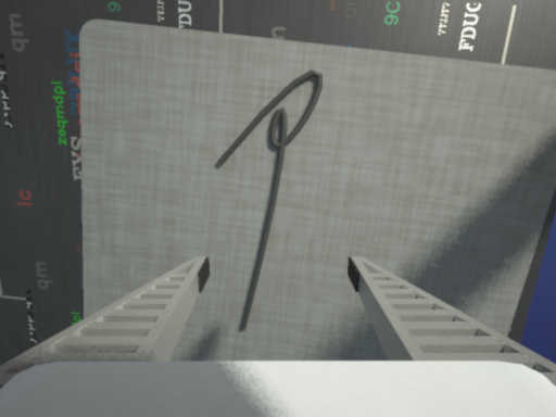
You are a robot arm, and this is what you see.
What distance is there between the point at 86,248 and the point at 352,205?
(A) 0.404 metres
(B) 0.205 metres
(C) 0.104 metres

B

At what distance from the camera does the point at 124,292 appear?
(A) 0.118 metres
(B) 0.054 metres
(C) 0.257 metres
(D) 0.559 metres

C

Which lies at the greater depth: the point at 412,159 or the point at 86,248?
(A) the point at 86,248
(B) the point at 412,159

A

How long would a straight line from the point at 264,71 to the point at 412,159 be?
(A) 0.178 metres
(B) 0.114 metres

B

what depth is the point at 352,205 at
(A) 0.927 metres
(B) 0.580 metres
(C) 0.363 metres
(D) 0.227 metres

D

Now find how far the point at 207,24 is from the point at 240,218.
(A) 0.131 metres
(B) 0.244 metres
(C) 0.070 metres

A

What's the camera depth reading for the point at 207,24?
(A) 0.210 metres
(B) 0.433 metres
(C) 0.102 metres

A

